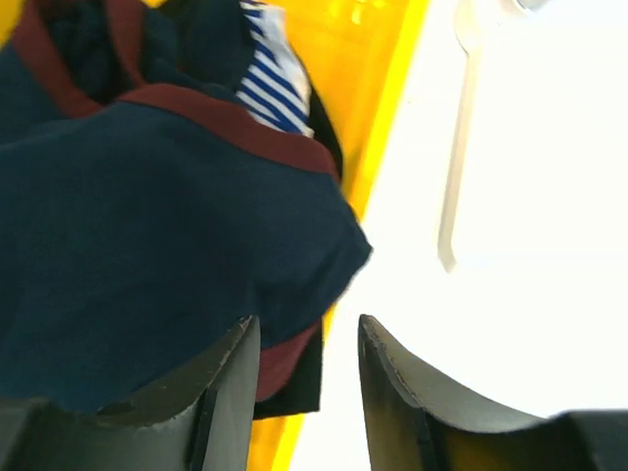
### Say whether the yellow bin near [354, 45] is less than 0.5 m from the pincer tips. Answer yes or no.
yes

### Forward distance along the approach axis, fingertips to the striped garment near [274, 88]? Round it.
19 cm

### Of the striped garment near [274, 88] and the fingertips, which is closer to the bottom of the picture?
the fingertips

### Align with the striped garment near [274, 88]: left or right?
left

